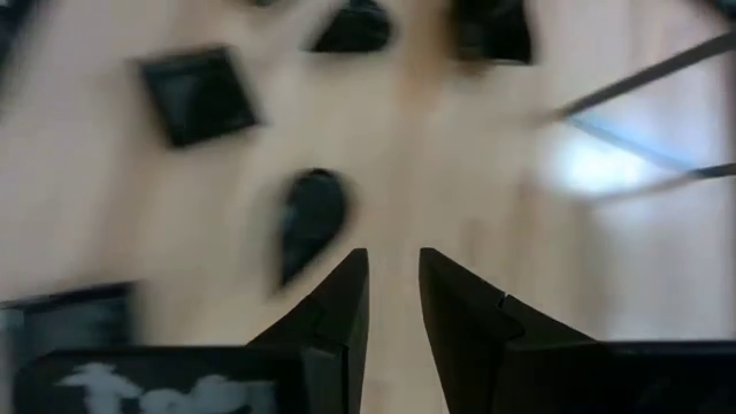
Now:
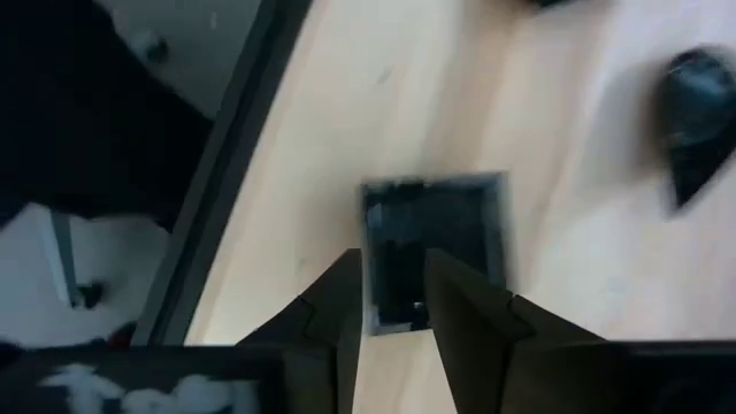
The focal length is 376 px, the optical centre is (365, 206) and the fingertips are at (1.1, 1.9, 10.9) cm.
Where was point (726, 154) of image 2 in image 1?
[319, 248]
